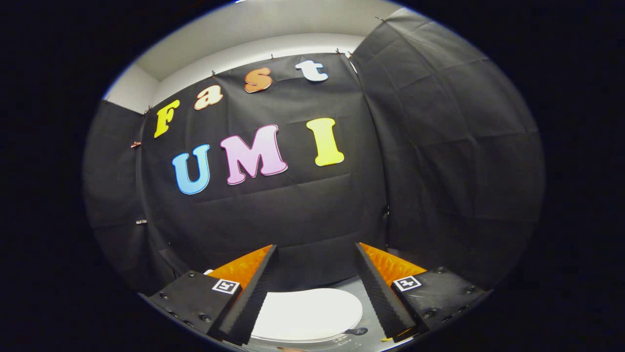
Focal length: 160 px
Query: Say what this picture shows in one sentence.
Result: A fisheye view shows a two-jawed gripper above a white rounded surface, facing black cloth with colourful letters spelling "Fast UMI".
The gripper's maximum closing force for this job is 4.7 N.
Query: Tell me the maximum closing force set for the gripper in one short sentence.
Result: The maximum closing force is 4.7 N.
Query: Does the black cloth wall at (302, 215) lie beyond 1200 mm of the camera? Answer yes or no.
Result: No
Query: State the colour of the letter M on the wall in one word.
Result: Pink
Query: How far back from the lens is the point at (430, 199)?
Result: 619 mm
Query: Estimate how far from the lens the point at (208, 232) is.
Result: 778 mm
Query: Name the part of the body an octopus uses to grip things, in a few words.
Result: Suckers on its arms
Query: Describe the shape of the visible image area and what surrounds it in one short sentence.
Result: The view is a rounded fisheye image surrounded by black.
